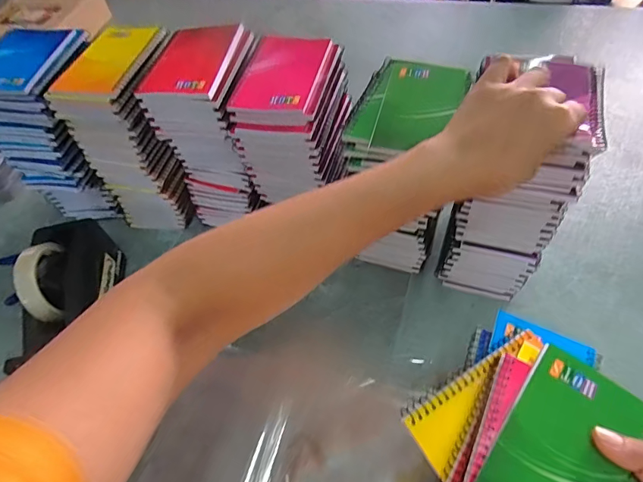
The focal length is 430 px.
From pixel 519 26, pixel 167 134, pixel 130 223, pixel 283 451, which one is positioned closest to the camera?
pixel 283 451

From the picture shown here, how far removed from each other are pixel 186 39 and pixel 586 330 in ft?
1.918

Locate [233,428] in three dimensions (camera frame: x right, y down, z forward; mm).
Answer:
(-95, 204, 474)

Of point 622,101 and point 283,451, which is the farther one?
point 622,101

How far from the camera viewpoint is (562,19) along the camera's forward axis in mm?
926

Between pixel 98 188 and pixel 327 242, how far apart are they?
0.514 metres

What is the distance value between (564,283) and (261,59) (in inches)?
17.82

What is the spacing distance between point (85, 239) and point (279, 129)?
299 millimetres

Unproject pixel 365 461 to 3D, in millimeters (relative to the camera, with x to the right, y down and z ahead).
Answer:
(46, 226, 441)

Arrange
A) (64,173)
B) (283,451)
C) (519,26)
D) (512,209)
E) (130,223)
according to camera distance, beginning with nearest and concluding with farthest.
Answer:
1. (512,209)
2. (283,451)
3. (64,173)
4. (130,223)
5. (519,26)

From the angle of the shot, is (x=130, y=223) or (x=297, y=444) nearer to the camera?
(x=297, y=444)

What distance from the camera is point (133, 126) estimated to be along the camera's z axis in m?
0.528

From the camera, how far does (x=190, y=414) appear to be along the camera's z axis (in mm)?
492

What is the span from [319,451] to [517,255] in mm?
295

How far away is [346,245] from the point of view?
280 millimetres

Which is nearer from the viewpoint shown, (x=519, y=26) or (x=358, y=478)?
(x=358, y=478)

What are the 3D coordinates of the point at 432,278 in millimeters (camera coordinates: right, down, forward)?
(144, 49, 551)

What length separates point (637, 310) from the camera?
1.606ft

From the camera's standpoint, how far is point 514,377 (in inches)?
11.65

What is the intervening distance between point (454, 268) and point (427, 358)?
0.361 ft

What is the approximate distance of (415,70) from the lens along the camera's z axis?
44.9 cm

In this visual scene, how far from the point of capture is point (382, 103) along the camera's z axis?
425mm

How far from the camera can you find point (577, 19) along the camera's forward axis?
3.011 feet
